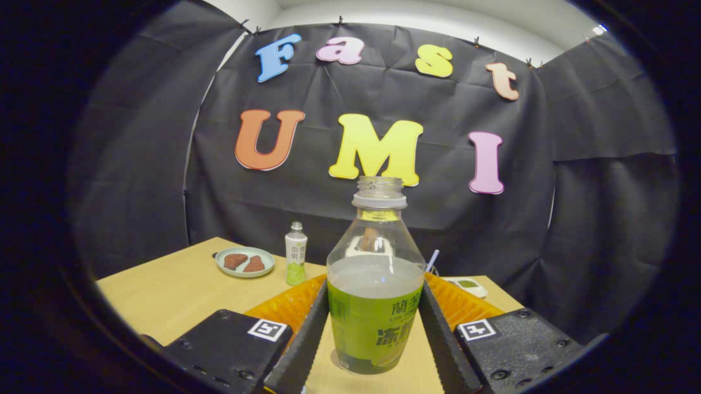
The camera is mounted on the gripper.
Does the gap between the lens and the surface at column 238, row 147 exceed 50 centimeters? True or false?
True.
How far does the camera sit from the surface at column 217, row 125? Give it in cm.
78.9 centimeters.
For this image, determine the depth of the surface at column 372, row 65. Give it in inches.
29.5 inches.
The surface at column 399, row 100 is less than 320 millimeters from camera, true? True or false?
False.
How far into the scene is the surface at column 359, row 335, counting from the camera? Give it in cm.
10.2 centimeters.
